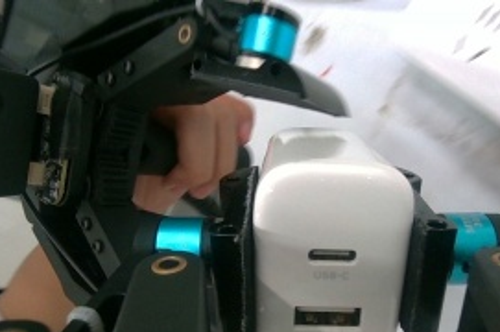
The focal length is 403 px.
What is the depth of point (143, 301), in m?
0.065
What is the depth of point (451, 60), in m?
0.181
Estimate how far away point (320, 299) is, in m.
0.091
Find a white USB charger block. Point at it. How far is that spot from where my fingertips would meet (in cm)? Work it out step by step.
Where the fingertips would meet: pixel (315, 244), depth ~ 11.2 cm
White USB charger block: pixel (323, 277), depth ~ 8.9 cm
Ahead = object depth - fingertip depth = 8.9 - 11.2 = -2.3 cm
Right of the fingertips ~ 0.0 cm
Down from the fingertips ~ 0.6 cm
Distance = sqrt(ahead**2 + right**2 + down**2) = sqrt((-2.3)**2 + 0.0**2 + 0.6**2) = 2.4 cm
